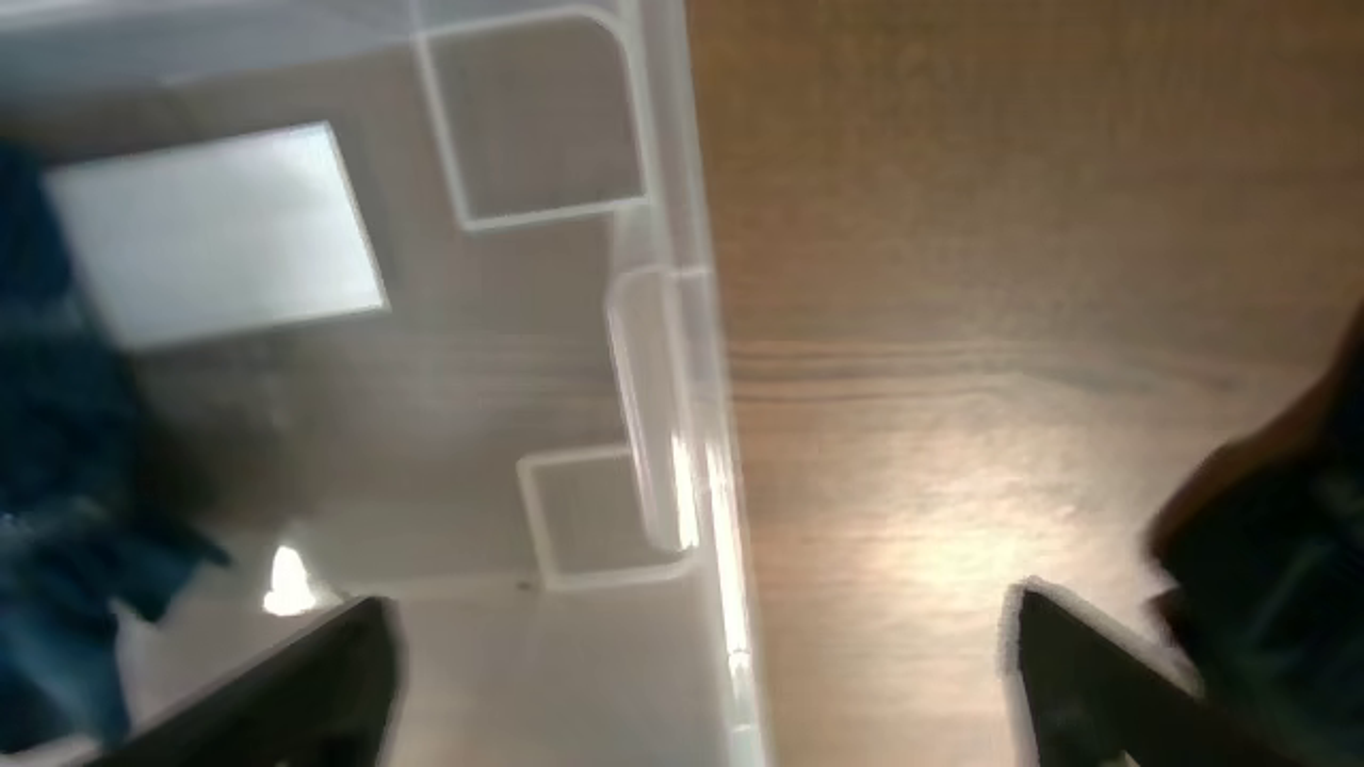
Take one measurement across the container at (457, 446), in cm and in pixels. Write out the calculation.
Physical size ≈ 25.5 cm
Edges: (151, 410), (721, 347)
Apparent size = sqrt((721 - 151)^2 + (410 - 347)^2) = 573 px
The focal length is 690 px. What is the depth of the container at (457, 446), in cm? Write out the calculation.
Distance = focal length * physical size / apparent size = 690 * 25.5 / 573 = 30.7 cm
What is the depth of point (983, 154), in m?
0.26
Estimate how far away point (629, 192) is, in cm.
27.0
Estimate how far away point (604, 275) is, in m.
0.28
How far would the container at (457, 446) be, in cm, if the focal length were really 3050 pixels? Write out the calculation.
Distance = focal length * physical size / apparent size = 3050 * 25.5 / 573 = 135.7 cm
